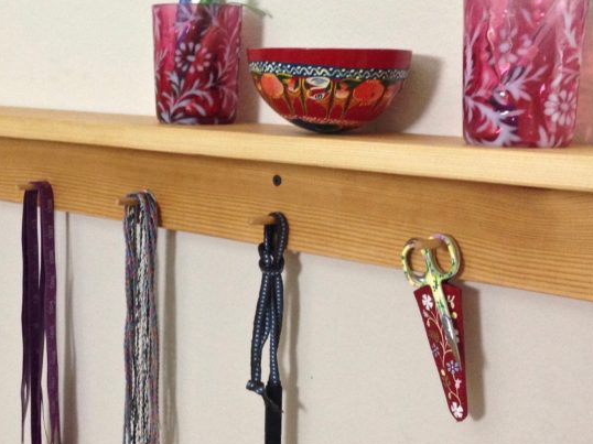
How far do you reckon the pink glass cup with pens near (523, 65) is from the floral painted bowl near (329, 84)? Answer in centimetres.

~14.5cm

